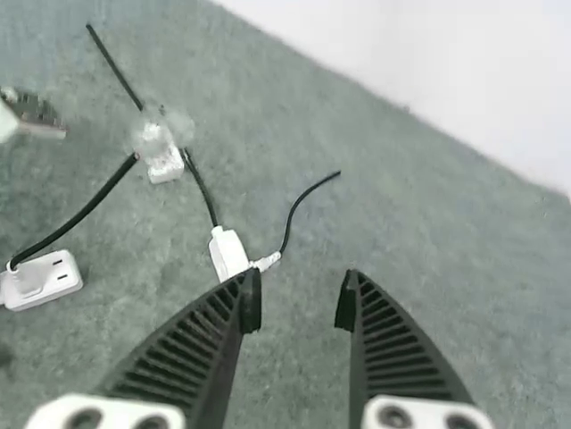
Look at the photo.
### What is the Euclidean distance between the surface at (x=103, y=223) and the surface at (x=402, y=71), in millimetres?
387 millimeters

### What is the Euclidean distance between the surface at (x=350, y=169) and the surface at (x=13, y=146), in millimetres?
328 millimeters

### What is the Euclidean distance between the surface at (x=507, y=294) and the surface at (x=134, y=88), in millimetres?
481 millimeters

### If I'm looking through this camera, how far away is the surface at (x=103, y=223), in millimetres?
343 millimeters

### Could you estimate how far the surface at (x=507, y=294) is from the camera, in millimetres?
490 millimeters

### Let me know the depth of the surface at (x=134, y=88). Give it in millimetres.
403 millimeters

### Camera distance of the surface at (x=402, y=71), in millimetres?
505 millimeters

